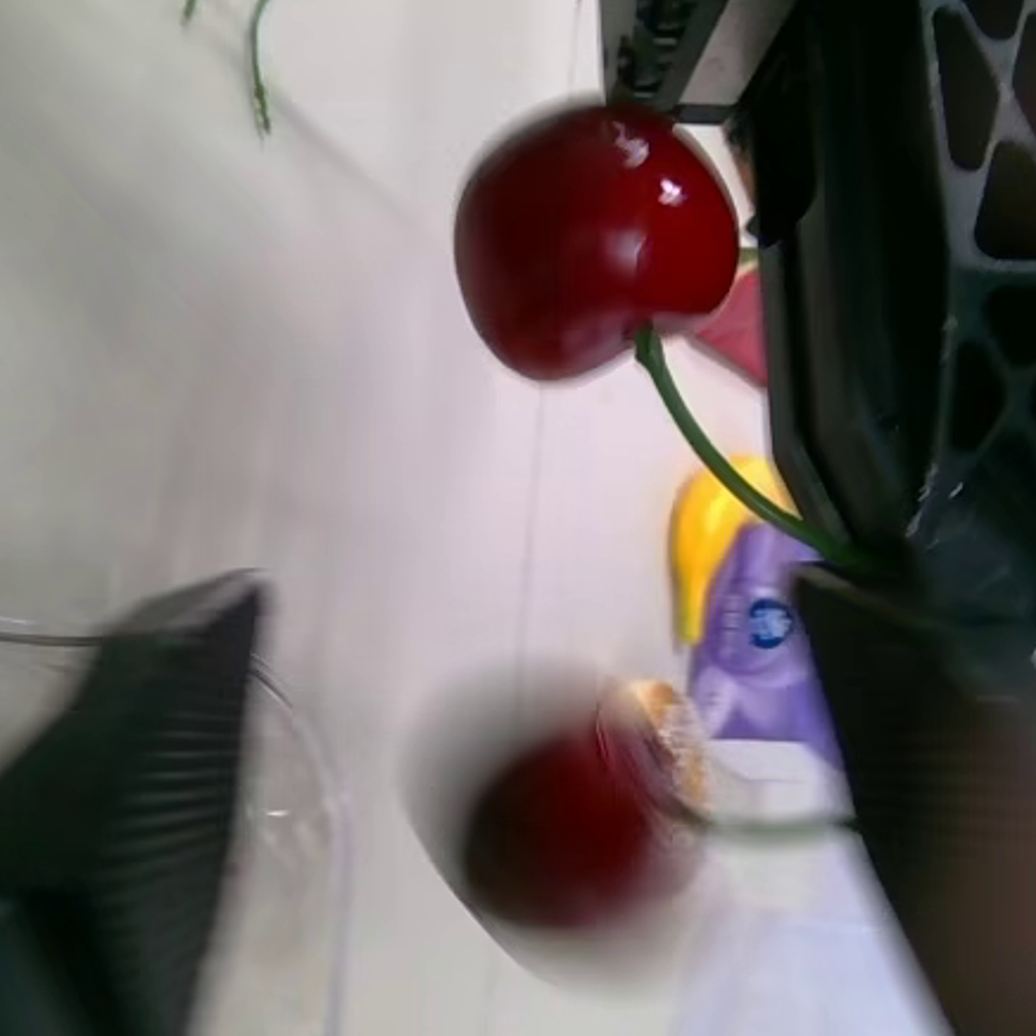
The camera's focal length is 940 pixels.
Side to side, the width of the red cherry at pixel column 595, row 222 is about 3.1 cm.
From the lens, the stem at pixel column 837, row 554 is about 9.6 cm away.
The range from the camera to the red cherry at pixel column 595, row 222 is 10.2 cm.
